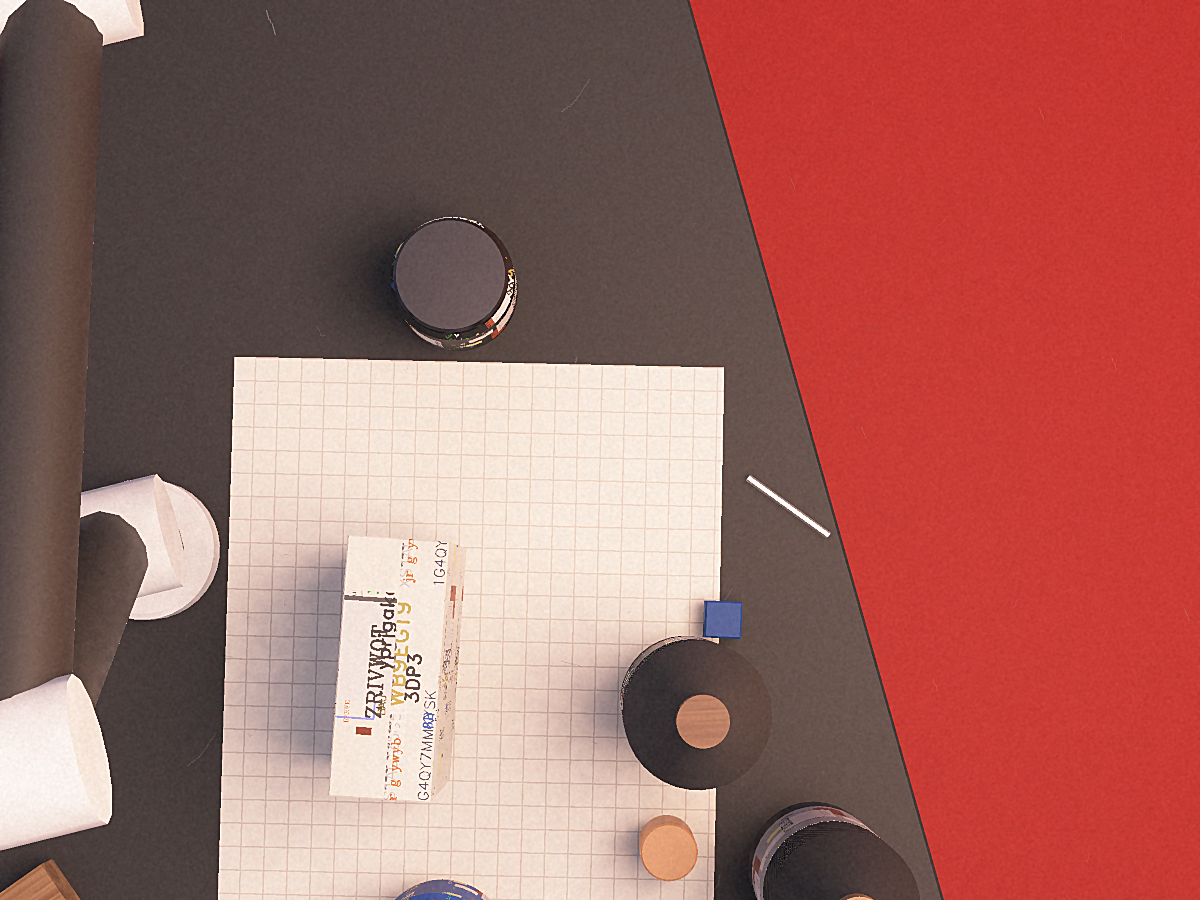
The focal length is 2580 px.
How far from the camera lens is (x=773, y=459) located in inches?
69.61

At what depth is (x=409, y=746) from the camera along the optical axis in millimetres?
1551

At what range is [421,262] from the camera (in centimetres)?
167.6

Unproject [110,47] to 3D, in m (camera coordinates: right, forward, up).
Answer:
(-0.338, 1.785, 0.278)

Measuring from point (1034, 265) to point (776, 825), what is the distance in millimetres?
1176

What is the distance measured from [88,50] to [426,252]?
36.7 cm

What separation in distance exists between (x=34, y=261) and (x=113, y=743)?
553 mm

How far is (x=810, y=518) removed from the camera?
1.76 metres

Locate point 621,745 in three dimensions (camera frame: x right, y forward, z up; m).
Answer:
(0.015, 1.756, -0.201)

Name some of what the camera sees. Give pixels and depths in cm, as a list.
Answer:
- cylinder (667,848): 168.3 cm

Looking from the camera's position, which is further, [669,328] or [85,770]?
[669,328]

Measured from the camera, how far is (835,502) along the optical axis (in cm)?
271.3

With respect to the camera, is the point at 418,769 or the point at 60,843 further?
the point at 60,843

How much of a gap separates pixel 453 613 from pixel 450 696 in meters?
0.07

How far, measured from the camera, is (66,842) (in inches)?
69.00

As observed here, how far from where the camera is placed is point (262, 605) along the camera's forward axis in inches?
69.35

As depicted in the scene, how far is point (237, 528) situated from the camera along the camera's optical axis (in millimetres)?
1765

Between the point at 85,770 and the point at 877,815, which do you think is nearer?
the point at 85,770
